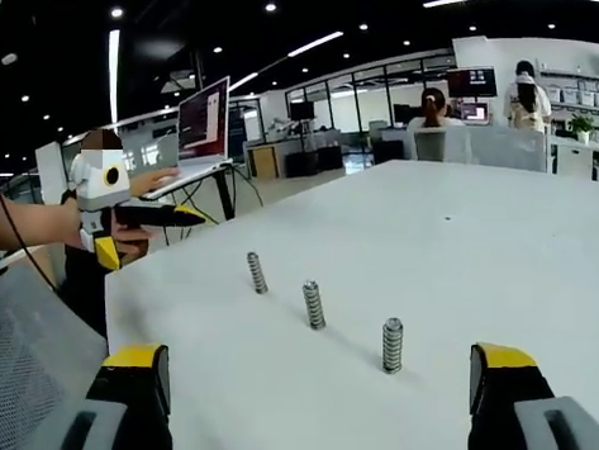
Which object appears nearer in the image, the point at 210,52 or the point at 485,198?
the point at 485,198

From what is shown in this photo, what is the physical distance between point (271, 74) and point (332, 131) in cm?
202.8

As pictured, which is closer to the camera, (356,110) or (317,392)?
(317,392)

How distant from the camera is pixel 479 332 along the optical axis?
217 millimetres

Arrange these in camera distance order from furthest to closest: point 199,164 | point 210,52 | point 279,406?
point 210,52
point 199,164
point 279,406

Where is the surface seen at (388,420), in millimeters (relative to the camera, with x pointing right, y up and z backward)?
(67, -149, -158)

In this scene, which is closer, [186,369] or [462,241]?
[186,369]

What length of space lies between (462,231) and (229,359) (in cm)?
47.1

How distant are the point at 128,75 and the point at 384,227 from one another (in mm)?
4934

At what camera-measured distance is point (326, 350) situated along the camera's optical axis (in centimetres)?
25.0

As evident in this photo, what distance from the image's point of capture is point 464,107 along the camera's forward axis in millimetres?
2872

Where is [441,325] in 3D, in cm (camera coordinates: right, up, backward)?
(15.2, -10.6, -24.6)

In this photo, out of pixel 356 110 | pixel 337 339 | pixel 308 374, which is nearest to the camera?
pixel 308 374

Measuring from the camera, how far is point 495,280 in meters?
0.291

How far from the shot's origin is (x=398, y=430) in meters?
0.146

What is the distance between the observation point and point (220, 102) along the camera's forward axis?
70.4 cm

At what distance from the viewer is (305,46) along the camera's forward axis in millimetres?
4437

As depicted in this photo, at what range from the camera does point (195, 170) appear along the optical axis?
729mm

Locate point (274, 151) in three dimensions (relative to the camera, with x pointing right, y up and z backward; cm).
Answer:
(-49.1, 142.1, -505.1)

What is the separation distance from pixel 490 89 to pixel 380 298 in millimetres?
3835

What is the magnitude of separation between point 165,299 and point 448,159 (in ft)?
3.977

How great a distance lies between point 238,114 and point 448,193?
5702 millimetres

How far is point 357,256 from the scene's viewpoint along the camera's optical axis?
0.444 meters
